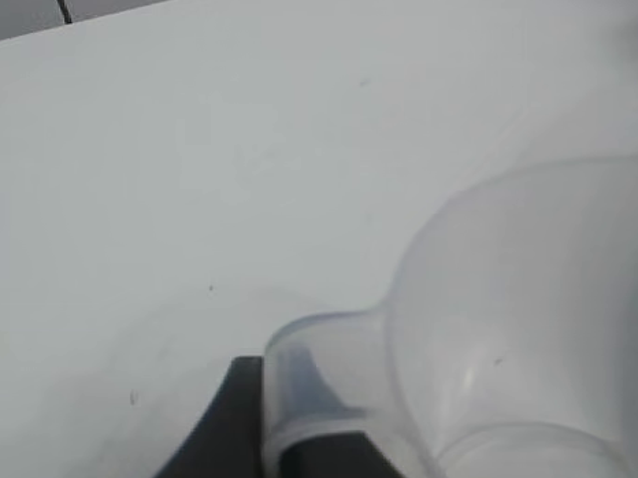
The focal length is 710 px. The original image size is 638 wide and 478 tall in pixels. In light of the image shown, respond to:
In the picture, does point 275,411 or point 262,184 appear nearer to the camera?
point 275,411

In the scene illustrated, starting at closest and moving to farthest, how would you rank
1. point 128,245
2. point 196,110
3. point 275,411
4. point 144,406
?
point 275,411
point 144,406
point 128,245
point 196,110

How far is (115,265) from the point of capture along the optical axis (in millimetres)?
220

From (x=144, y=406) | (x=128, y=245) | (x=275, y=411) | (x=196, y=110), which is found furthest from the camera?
(x=196, y=110)

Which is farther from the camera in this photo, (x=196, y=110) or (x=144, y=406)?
(x=196, y=110)

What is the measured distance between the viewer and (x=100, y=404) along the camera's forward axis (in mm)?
184

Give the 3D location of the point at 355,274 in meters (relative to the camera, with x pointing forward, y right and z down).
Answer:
(0.208, 0.011, 0.010)

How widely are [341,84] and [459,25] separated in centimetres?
6.1

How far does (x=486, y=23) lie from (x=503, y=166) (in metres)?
0.092

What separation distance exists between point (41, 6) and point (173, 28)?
12.5 cm

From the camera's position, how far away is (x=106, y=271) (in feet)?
0.718

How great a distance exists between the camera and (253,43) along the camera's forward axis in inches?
12.25

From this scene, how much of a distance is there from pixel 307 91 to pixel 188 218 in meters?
0.079

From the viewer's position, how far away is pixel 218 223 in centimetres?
22.9

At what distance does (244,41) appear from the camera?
0.312 m

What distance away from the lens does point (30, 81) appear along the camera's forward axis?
30.7 centimetres

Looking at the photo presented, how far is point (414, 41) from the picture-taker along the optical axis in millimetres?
297

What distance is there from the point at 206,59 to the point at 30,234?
4.51 inches

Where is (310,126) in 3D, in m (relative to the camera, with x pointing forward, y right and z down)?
(0.262, -0.003, -0.042)

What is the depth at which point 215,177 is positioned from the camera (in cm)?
24.7

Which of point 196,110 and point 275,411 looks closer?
point 275,411

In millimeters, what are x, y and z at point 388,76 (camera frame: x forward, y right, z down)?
(281, 27, -64)
